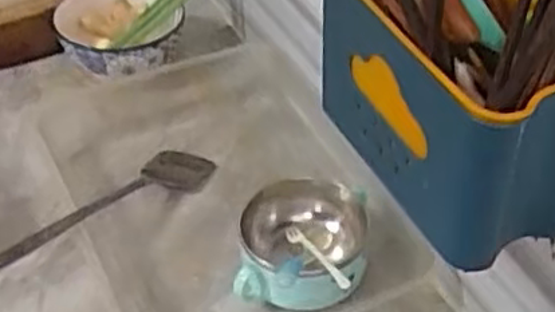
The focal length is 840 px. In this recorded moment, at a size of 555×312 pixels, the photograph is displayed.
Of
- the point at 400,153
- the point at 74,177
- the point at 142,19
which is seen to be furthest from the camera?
the point at 142,19

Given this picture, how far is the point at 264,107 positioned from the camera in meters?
0.930

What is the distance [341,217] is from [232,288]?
0.113 metres

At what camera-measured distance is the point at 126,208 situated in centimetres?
79.9

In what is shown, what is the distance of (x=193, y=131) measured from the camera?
92.1 centimetres

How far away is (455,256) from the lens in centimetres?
50.1

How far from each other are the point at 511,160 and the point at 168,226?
43.5 cm

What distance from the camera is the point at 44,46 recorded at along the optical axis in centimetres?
99.0

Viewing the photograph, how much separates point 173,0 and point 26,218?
318mm

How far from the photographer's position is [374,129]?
1.752ft

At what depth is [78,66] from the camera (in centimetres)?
96.8

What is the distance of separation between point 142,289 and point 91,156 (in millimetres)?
192

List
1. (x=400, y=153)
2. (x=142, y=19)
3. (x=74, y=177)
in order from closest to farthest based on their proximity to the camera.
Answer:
(x=400, y=153)
(x=74, y=177)
(x=142, y=19)

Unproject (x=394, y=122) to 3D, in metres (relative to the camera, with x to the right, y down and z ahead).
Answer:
(0.072, -0.020, 0.511)

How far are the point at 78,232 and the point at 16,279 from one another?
0.209 ft

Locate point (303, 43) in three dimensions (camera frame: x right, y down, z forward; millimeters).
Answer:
(28, -118, 885)

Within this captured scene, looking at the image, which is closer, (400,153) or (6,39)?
(400,153)

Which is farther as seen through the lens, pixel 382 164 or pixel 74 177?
pixel 74 177

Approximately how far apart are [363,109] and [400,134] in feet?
0.119

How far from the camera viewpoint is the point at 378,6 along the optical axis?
0.495 m

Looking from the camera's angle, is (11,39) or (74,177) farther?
(11,39)

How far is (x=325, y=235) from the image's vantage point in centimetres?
76.7

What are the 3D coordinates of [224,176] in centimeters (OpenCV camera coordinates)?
(-5.2, 2.0, 86.3)
